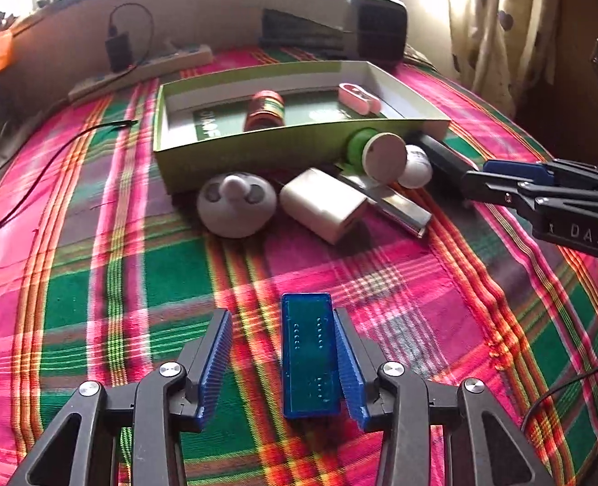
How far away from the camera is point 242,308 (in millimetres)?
131

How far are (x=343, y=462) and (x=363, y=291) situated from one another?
0.276 feet

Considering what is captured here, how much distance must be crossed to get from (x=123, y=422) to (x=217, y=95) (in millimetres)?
295

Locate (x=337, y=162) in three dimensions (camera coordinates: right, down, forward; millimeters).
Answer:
(28, -57, 193)

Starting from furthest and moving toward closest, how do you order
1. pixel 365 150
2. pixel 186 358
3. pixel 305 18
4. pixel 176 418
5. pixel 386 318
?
pixel 305 18 > pixel 365 150 > pixel 386 318 > pixel 186 358 > pixel 176 418

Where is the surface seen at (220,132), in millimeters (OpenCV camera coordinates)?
(-67, -96, 224)

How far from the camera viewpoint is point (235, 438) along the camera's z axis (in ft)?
0.31

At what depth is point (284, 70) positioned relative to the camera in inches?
10.45

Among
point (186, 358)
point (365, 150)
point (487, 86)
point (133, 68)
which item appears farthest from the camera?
point (487, 86)

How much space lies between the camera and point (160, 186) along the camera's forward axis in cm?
18.3

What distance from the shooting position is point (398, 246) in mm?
160

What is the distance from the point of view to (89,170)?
19.7 cm

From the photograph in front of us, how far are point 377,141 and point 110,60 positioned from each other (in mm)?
452

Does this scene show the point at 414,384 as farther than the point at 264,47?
No

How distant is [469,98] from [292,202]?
0.43 metres

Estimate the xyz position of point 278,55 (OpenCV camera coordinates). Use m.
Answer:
(-0.030, -0.334, 0.418)

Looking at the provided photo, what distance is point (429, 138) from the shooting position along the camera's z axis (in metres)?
0.19

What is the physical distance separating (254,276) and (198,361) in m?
0.07

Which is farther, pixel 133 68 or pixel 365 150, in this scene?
pixel 133 68

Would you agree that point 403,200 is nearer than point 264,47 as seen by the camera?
Yes

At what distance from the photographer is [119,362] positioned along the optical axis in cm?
10.7

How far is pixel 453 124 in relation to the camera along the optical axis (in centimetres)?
28.0

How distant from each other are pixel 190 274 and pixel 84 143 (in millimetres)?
231
